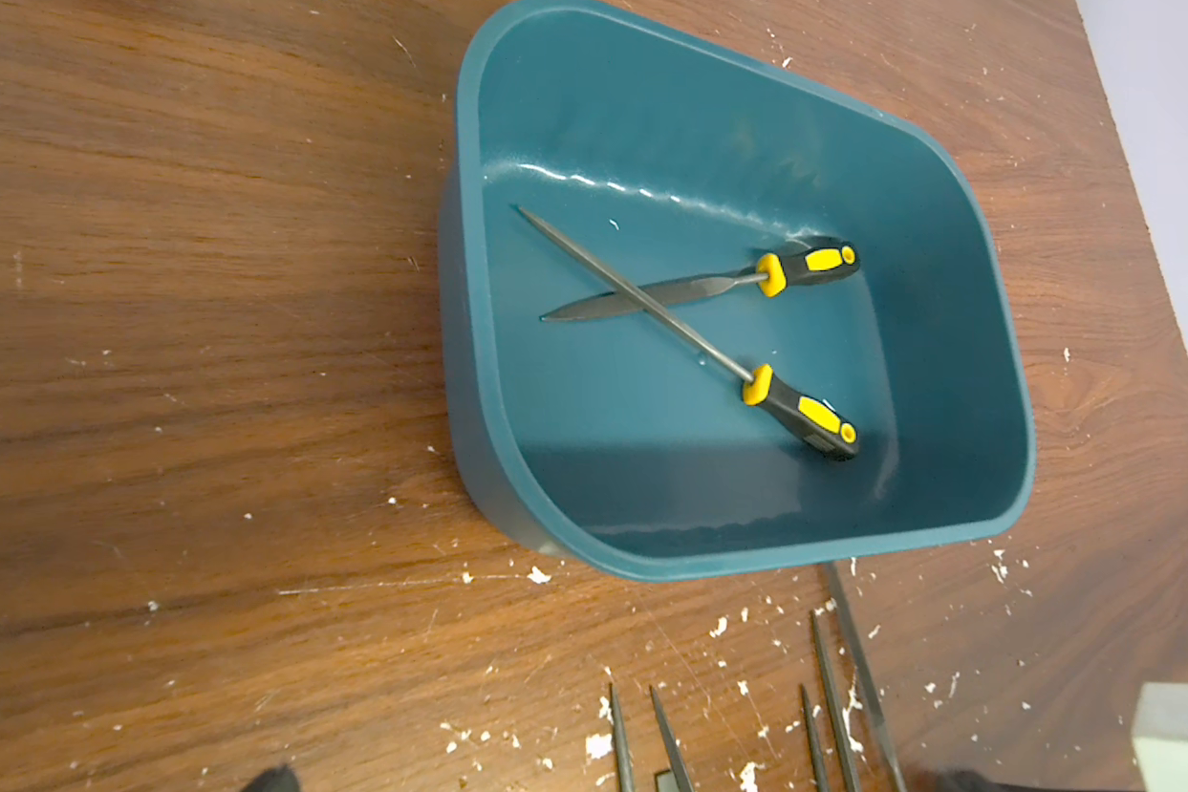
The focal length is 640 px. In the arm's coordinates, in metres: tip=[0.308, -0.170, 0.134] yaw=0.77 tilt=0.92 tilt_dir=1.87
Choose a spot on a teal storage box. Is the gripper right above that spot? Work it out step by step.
Teal storage box: pixel (686, 157)
Where the gripper would land: (405, 715)
Offset right in the picture ≈ 0.085 m
Offset up in the picture ≈ 0.194 m
Picture right, in the arm's axes = (cos(yaw), sin(yaw)) = (cos(0.77), sin(0.77)) = (0.718, 0.696)
Picture up, in the arm's axes = (-sin(yaw), cos(yaw)) = (-0.696, 0.718)
Move = offset right × picture right + offset up × picture up = 0.085 × (0.718, 0.696) + 0.194 × (-0.696, 0.718) = (-0.074, 0.198) m
New position = tip + move = (0.308, -0.170) + (-0.074, 0.198) = (0.234, 0.028) m
Distance to move = √((-0.074)² + 0.198²) = 0.211 m
Lined up (within 0.02 m)? 0.211 ≥ 0.02, so no
